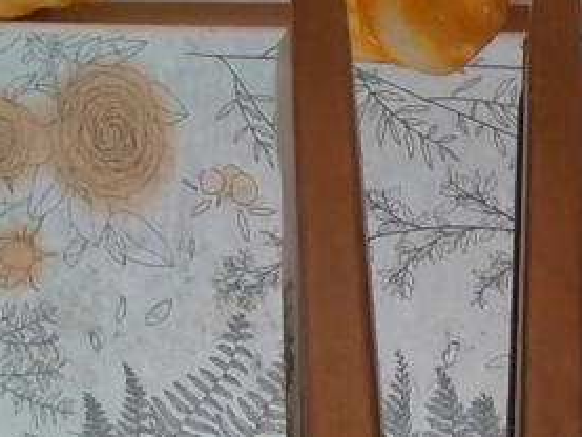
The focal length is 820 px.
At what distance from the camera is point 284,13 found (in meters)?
0.23

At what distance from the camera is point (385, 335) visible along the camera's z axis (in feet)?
0.78

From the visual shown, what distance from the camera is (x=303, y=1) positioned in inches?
3.76

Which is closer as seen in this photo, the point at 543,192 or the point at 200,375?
the point at 543,192

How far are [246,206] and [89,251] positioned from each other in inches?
2.25

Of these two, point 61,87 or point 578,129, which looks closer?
point 578,129

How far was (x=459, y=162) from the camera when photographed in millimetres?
223

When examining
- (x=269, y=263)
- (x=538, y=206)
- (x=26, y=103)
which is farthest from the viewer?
(x=26, y=103)

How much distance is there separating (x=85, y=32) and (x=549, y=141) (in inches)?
7.39

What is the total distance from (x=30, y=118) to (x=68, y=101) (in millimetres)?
15

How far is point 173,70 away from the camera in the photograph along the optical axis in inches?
9.99

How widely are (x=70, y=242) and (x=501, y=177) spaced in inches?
5.51

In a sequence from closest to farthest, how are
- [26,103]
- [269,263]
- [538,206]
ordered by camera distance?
[538,206]
[269,263]
[26,103]

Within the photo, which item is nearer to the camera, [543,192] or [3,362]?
[543,192]

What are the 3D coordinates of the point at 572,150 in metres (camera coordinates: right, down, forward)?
(0.031, -0.007, 0.086)

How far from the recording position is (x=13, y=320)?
0.29 m

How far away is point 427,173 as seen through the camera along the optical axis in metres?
0.23

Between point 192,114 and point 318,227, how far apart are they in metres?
0.17

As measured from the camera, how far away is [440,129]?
0.22m

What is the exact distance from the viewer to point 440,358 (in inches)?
9.15

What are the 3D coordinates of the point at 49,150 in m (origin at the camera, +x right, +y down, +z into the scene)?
(-0.074, -0.021, 0.275)

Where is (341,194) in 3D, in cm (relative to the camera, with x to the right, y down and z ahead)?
(0.5, -0.3, 8.7)

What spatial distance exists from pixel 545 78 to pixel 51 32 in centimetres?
19.2
